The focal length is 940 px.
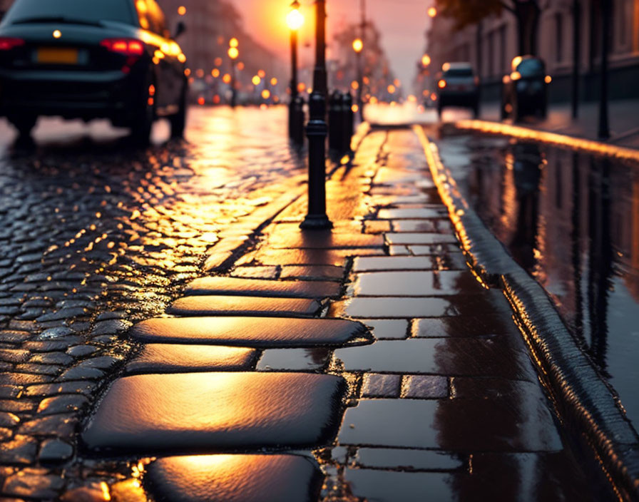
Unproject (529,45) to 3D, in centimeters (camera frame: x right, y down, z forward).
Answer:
(670, -657, 2995)

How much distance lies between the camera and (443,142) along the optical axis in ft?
60.3

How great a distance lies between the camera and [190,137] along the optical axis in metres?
17.1

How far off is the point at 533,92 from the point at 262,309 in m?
21.8

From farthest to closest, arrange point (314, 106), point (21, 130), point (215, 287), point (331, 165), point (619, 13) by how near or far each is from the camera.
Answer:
point (619, 13), point (21, 130), point (331, 165), point (314, 106), point (215, 287)

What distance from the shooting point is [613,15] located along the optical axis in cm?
3167

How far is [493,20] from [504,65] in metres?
3.46

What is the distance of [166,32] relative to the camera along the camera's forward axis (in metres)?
14.6

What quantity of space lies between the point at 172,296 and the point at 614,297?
2200 millimetres

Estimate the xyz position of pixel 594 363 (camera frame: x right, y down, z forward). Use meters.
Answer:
(1.03, 0.42, 3.52)

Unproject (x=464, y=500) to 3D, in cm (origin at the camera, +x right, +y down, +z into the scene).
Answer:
(36, 62, 233)

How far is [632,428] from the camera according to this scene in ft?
8.92

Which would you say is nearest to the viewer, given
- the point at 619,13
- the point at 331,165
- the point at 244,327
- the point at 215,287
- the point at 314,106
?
the point at 244,327

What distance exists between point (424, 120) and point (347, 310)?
1228 inches

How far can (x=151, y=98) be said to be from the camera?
12773 mm

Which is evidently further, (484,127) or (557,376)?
(484,127)

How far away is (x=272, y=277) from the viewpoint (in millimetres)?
5016

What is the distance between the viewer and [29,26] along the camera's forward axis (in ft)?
39.1

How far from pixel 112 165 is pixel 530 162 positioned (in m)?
5.84

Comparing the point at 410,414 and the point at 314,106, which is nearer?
the point at 410,414

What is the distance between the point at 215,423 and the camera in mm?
2818

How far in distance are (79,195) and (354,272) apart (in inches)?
161
